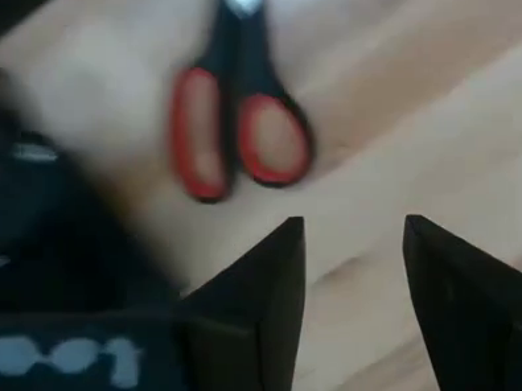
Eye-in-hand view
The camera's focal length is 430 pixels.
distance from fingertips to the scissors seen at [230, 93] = 13cm
